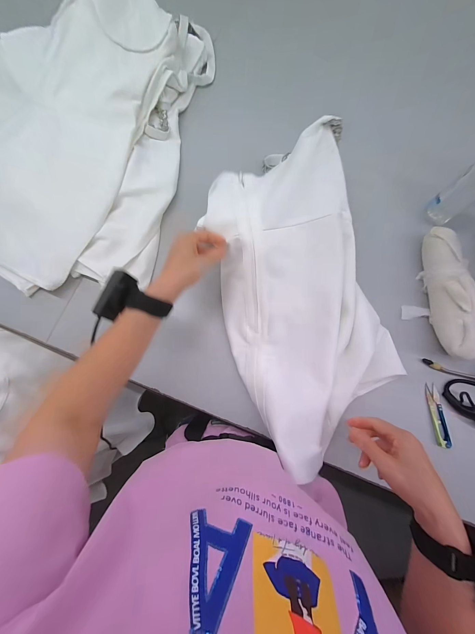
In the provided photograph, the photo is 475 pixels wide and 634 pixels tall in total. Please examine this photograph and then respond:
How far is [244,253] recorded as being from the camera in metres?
0.410

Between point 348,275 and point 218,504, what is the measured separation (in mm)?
371

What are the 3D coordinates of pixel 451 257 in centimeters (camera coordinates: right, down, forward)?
(37.6, -10.4, 42.5)

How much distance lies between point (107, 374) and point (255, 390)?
9.01 inches

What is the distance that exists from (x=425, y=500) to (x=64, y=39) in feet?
3.132

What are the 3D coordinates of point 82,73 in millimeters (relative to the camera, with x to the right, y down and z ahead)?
(-311, -489, 485)

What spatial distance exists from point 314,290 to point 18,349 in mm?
601

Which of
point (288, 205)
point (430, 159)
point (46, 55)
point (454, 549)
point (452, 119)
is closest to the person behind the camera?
point (454, 549)

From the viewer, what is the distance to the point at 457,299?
411 millimetres

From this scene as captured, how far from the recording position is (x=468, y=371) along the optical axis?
44.2cm

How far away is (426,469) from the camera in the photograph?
27.8 cm

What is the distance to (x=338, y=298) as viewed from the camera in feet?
1.335

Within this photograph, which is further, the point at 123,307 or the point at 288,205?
the point at 288,205

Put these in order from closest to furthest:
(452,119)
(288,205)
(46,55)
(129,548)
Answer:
(129,548)
(288,205)
(46,55)
(452,119)

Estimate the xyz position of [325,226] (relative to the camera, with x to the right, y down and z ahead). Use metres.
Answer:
(0.147, -0.151, 0.404)

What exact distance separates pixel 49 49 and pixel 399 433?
925 mm

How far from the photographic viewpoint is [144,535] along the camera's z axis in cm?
17.7

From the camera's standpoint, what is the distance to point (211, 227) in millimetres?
407

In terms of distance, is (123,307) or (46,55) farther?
(46,55)

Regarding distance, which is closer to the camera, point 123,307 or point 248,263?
point 123,307

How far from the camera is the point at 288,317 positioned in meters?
0.421

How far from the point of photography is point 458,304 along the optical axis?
0.411 m

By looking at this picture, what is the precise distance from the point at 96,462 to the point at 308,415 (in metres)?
0.597
